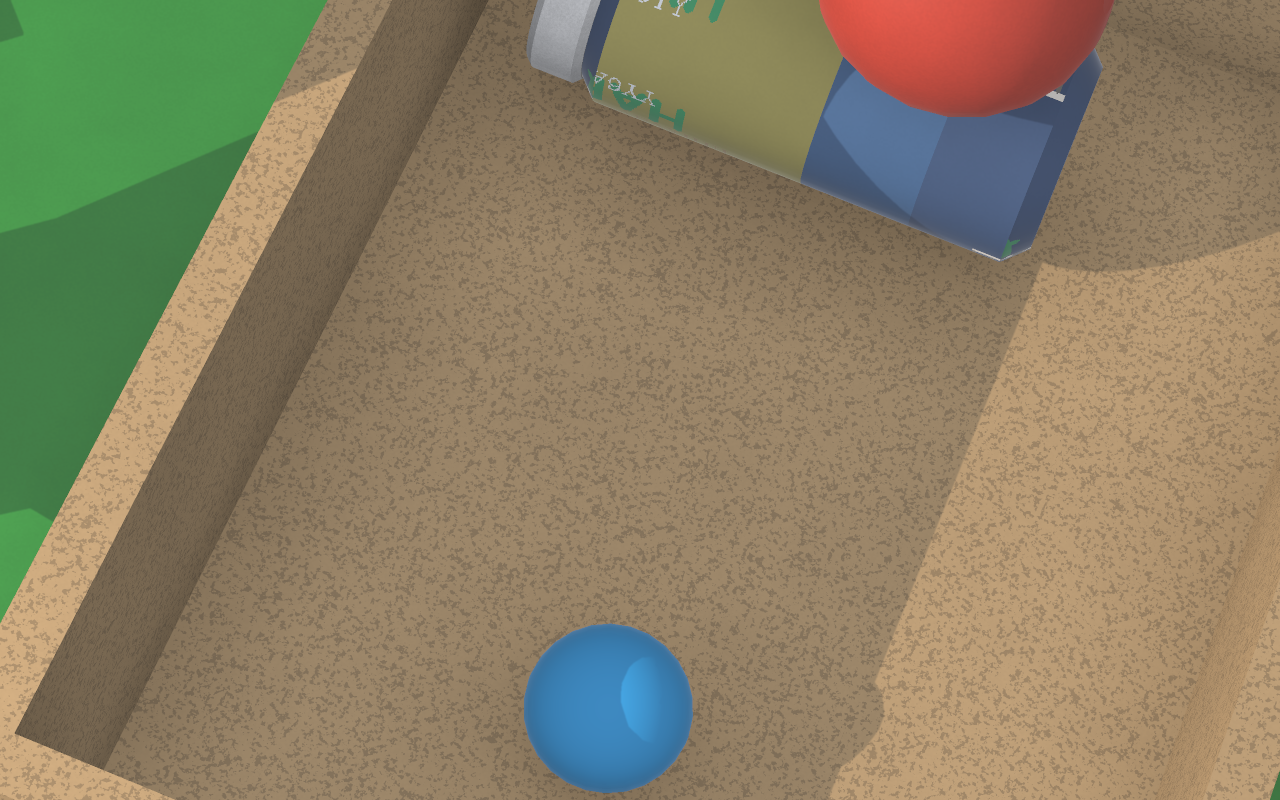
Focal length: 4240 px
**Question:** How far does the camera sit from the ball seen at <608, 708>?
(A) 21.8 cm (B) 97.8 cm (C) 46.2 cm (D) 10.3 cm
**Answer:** (B)

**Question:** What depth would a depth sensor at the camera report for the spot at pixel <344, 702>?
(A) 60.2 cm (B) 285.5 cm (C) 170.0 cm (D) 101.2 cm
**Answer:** (D)

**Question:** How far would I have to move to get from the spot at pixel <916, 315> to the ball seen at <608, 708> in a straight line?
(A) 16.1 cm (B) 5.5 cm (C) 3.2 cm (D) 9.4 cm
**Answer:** (A)

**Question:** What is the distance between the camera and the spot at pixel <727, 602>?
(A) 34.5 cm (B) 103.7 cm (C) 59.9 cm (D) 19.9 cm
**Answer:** (B)

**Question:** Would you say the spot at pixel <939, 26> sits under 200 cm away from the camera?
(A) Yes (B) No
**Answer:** (A)

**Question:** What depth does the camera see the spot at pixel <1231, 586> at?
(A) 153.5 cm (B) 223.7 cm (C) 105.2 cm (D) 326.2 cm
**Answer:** (C)

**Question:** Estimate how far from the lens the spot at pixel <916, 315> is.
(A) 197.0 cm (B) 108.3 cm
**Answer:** (B)

